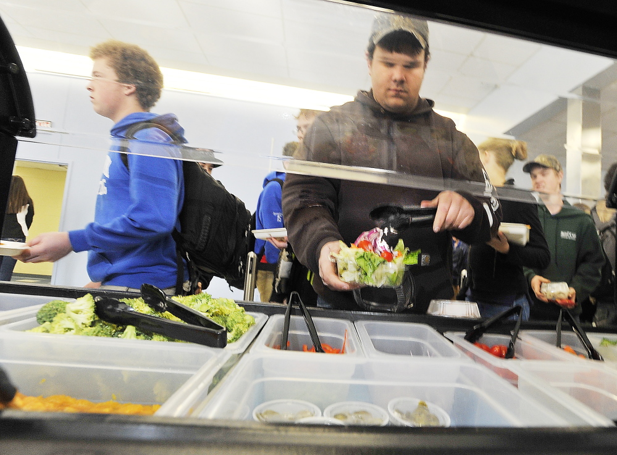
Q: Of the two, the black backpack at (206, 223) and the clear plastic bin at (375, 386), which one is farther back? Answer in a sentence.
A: Seen from the camera, of the black backpack at (206, 223) and the clear plastic bin at (375, 386) the further one is the black backpack.
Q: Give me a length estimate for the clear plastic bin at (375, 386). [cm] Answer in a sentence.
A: The longest side of the clear plastic bin at (375, 386) is approximately 32.1 cm.
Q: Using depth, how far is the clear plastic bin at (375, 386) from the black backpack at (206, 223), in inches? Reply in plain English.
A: Straight-line distance, the clear plastic bin at (375, 386) to the black backpack at (206, 223): 25.8 in.
